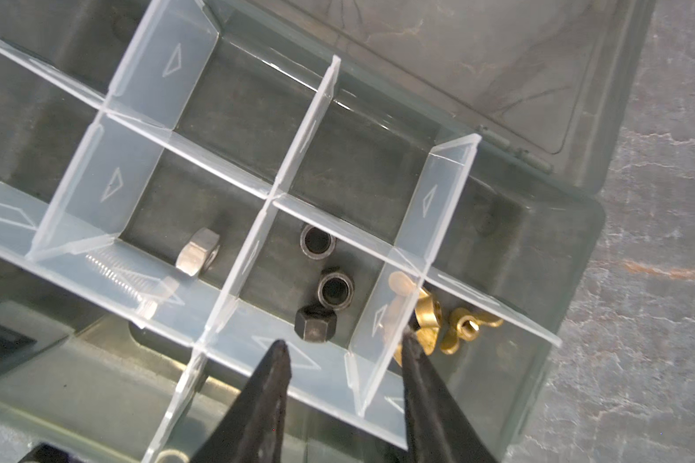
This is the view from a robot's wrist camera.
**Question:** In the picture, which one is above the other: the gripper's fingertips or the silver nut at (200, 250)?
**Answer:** The silver nut at (200, 250).

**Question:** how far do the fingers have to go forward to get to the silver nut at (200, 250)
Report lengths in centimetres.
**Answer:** 6 centimetres.

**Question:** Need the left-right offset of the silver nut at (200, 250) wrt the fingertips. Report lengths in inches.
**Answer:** Left by 3 inches.

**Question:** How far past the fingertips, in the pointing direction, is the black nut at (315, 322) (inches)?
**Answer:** 2 inches.

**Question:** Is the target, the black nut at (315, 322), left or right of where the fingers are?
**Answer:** Left.

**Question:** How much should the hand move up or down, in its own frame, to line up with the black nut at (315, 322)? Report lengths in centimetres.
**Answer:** Down by 4 centimetres.

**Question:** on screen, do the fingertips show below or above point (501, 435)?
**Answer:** Above.

